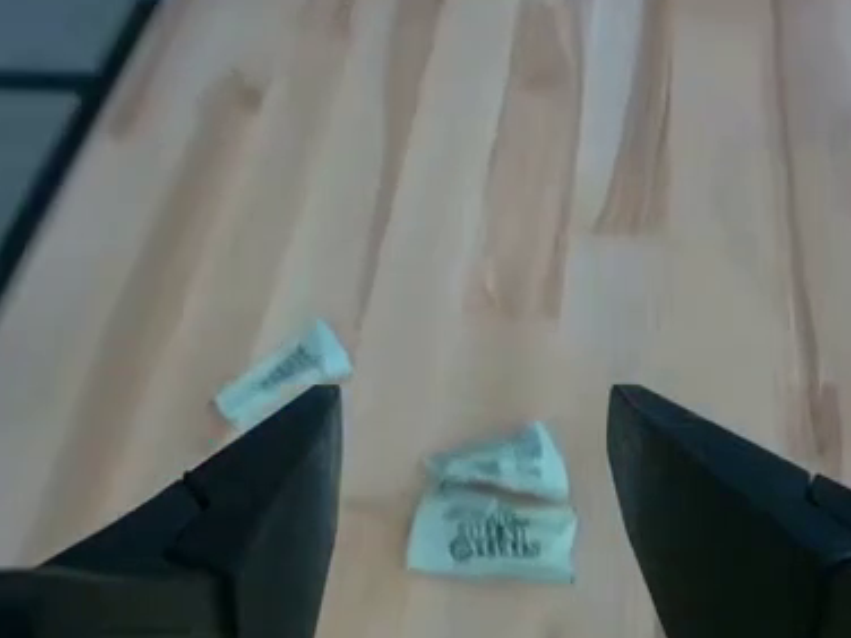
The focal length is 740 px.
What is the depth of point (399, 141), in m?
0.39
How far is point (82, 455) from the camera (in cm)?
31.9
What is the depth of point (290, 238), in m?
0.36
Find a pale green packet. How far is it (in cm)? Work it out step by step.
Position in the image: (483, 539)
Opposite edges: (412, 526), (572, 546)
Apparent span = sqrt((572 - 412)^2 + (546 - 526)^2) = 161 px
Physical span ≈ 6.0 cm
Distance = focal length * physical span / apparent span = 740 * 6.0 / 161 = 27.6 cm
